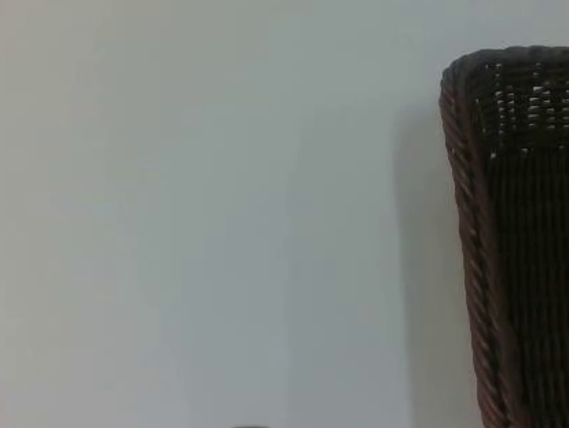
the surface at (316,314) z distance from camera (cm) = 49
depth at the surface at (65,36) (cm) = 68
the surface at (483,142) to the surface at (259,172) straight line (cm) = 15
